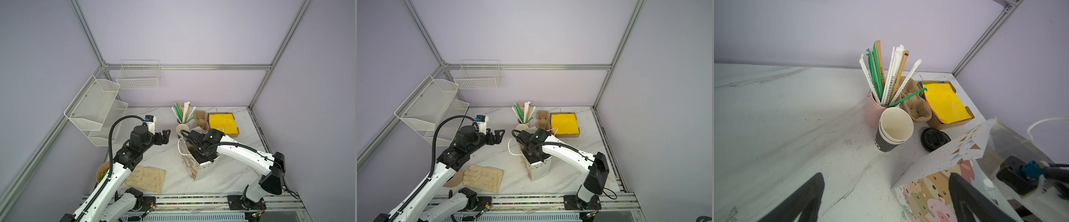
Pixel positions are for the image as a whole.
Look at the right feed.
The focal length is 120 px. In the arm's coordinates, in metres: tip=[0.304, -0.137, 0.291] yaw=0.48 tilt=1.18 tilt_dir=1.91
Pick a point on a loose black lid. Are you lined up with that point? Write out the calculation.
Loose black lid: pixel (934, 139)
Spot straight below the gripper: (853, 206)
Gap right in the image ≈ 0.250 m
Gap up in the image ≈ 0.183 m
Image right, in the arm's axes = (cos(yaw), sin(yaw)) = (cos(0.48), sin(0.48)) = (0.887, 0.462)
Image up, in the arm's axes = (-sin(yaw), cos(yaw)) = (-0.462, 0.887)
Move = gap right · image right + gap up · image up = 0.250 · (0.887, 0.462) + 0.183 · (-0.462, 0.887) = (0.137, 0.278) m
Target = tip + move = (0.304, -0.137) + (0.137, 0.278) = (0.441, 0.141) m
Length of the move = √(0.137² + 0.278²) = 0.310 m
Lined up (within 0.02 m)? 0.310 ≥ 0.02, so no
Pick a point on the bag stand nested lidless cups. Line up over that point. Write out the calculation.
Bag stand nested lidless cups: pixel (894, 128)
Spot straight below the gripper: (853, 206)
Gap right in the image ≈ 0.085 m
Gap up in the image ≈ 0.178 m
Image right, in the arm's axes = (cos(yaw), sin(yaw)) = (cos(0.48), sin(0.48)) = (0.887, 0.462)
Image up, in the arm's axes = (-sin(yaw), cos(yaw)) = (-0.462, 0.887)
Move = gap right · image right + gap up · image up = 0.085 · (0.887, 0.462) + 0.178 · (-0.462, 0.887) = (-0.007, 0.197) m
Target = tip + move = (0.304, -0.137) + (-0.007, 0.197) = (0.297, 0.060) m
Length of the move = √((-0.007)² + 0.197²) = 0.197 m
Lined up to begin with (within 0.02 m)? 0.197 ≥ 0.02, so no
